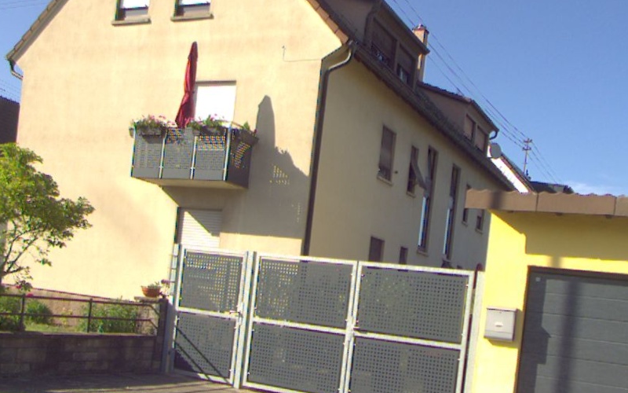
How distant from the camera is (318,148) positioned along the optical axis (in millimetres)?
16601

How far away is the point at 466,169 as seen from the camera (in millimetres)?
27165

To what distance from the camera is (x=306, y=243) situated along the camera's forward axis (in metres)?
16.4

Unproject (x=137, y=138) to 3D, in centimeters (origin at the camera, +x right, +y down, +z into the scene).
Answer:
(-390, -120, 1737)

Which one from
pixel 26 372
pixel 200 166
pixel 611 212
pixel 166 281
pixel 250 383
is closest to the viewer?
pixel 611 212

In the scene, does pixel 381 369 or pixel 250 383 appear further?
pixel 250 383

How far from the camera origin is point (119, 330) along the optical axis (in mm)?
11974

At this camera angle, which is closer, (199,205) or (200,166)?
(200,166)

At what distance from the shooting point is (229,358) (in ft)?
37.8

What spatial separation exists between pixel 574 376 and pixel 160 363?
6250 mm

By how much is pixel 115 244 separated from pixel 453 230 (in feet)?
40.6

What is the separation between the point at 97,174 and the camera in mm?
19031

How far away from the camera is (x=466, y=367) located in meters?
10.8

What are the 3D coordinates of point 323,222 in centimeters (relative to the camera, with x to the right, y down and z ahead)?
(20, 57, 1719)

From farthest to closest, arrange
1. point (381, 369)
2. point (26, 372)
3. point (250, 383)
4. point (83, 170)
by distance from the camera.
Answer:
point (83, 170) > point (250, 383) > point (381, 369) > point (26, 372)

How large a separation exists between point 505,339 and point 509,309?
39 cm

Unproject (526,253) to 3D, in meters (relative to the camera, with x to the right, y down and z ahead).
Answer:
(2.67, 0.70, 9.82)

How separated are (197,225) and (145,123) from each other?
243 cm

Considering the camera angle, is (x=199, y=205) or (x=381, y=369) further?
(x=199, y=205)

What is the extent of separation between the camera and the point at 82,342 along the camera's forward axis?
10.6 m

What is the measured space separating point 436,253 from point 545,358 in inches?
594

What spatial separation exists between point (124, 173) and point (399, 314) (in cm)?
1021

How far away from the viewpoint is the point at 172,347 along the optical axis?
12032 millimetres
